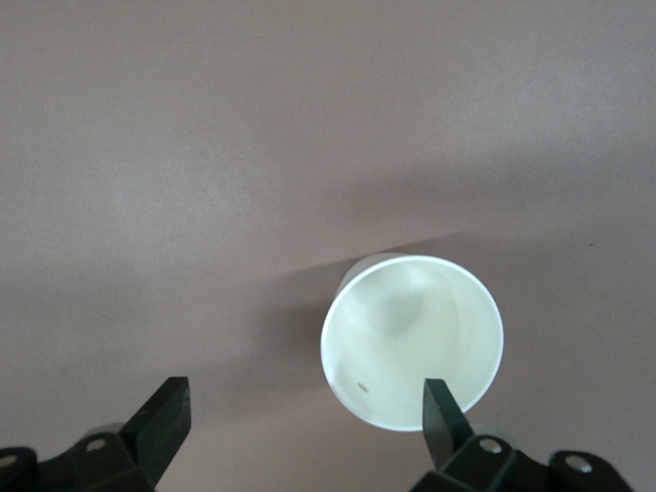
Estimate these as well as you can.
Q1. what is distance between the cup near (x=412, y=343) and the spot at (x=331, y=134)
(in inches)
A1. 5.2 in

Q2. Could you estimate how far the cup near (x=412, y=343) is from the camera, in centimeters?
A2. 23.6 cm

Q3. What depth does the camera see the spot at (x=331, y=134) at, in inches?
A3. 9.3 in

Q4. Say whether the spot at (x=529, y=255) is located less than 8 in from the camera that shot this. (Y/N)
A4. N

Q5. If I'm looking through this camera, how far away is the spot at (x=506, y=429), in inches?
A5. 10.3 in

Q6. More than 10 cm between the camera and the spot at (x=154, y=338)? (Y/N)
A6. Y

